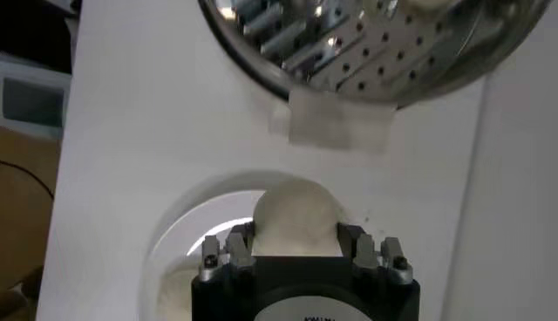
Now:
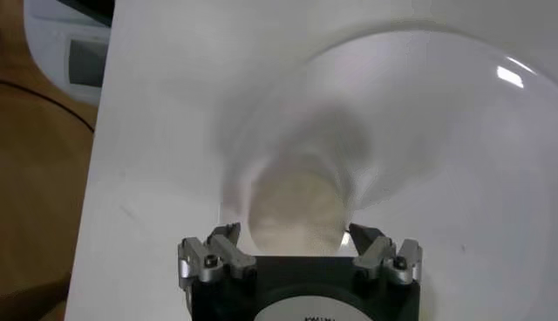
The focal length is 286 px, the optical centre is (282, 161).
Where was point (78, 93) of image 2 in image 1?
[18, 127]
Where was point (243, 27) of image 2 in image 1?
[155, 170]
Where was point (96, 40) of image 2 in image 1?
[32, 80]
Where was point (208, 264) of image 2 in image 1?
on the gripper
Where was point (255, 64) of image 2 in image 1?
[164, 194]
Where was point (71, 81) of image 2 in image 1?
[6, 116]
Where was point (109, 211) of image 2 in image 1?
[61, 292]
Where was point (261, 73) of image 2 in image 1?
[167, 201]
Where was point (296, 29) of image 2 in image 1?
[190, 172]
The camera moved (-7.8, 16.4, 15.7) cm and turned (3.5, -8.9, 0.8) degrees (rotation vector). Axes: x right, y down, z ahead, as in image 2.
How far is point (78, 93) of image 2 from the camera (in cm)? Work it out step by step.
In image 1: (18, 127)
Lens distortion: small
Without the rotation = (18, 127) rotated by (-3.5, 8.9, -0.8) degrees = (91, 150)
Parallax in y = 150 - 93 = 57 px
Pixels from centre = 150 - 161 = -11 px
Depth = (focal length × move down - pixels from centre × move ahead) / parallax = (286 × 16.4 - (-11) × 15.7) / 57 = (4690.4 - (-172.7)) / 57 = 4863.1 / 57 = 85.3 cm
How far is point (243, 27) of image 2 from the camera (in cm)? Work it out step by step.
In image 1: (155, 170)
Lens distortion: small
Without the rotation = (155, 170) rotated by (-3.5, 8.9, -0.8) degrees = (205, 188)
Parallax in y = 188 - 27 = 161 px
Pixels from centre = 188 - 161 = 27 px
Depth = (focal length × move down - pixels from centre × move ahead) / parallax = (286 × 16.4 - 27 × 15.7) / 161 = (4690.4 - 423.9) / 161 = 4266.5 / 161 = 26.5 cm
